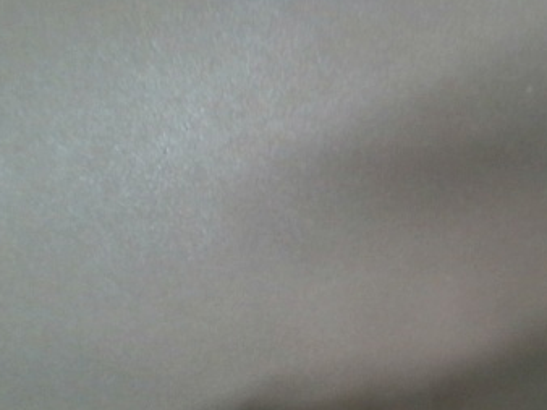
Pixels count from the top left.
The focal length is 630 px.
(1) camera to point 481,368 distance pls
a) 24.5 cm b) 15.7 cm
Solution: b)
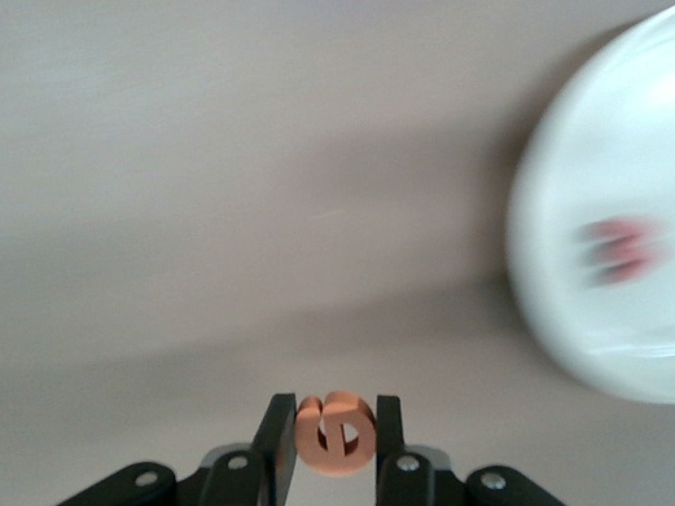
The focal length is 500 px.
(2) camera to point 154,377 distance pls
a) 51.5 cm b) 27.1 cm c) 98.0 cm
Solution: b)
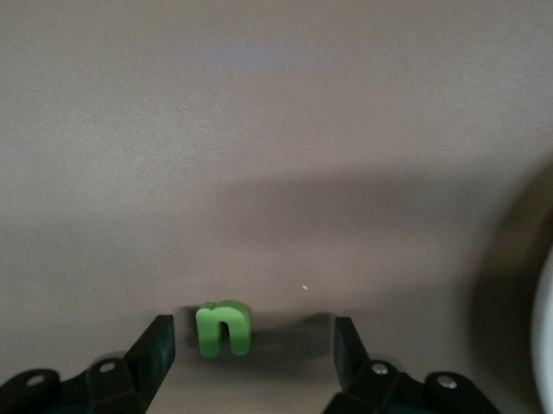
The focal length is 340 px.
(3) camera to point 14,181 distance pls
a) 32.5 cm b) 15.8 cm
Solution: b)
